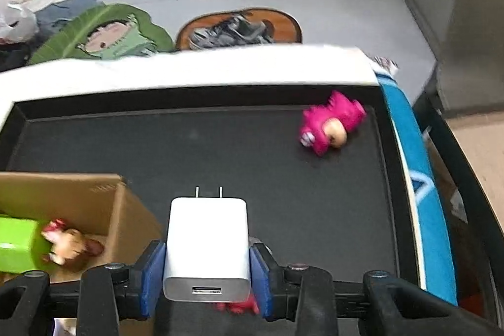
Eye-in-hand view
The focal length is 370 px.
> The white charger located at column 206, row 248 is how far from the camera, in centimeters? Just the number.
13.1
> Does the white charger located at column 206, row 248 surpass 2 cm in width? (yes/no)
Yes
